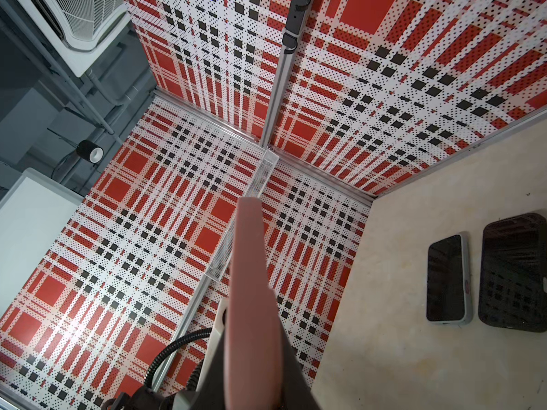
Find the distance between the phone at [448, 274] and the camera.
about 403 mm
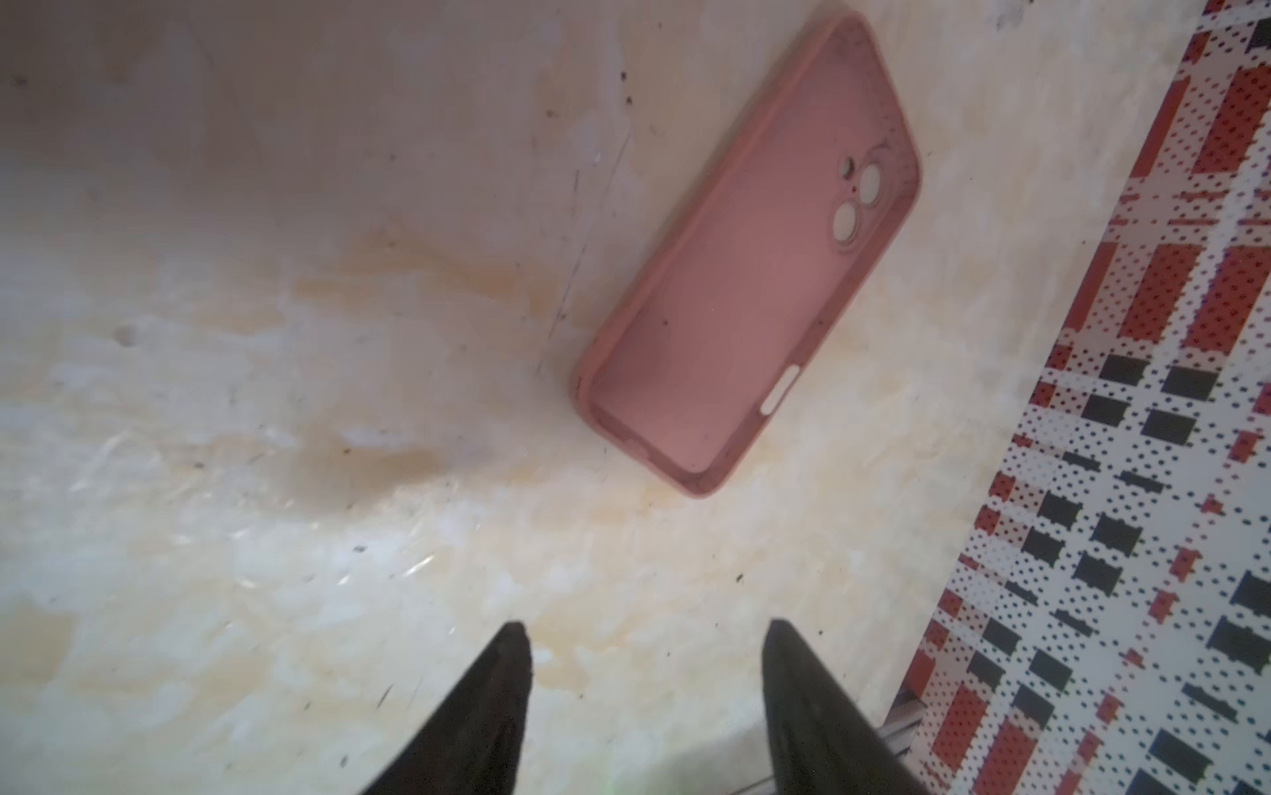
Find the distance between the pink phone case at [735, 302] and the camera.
about 157 mm
